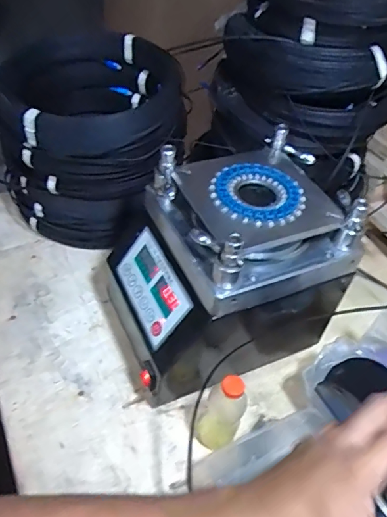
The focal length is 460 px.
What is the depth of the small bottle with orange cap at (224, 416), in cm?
59.7
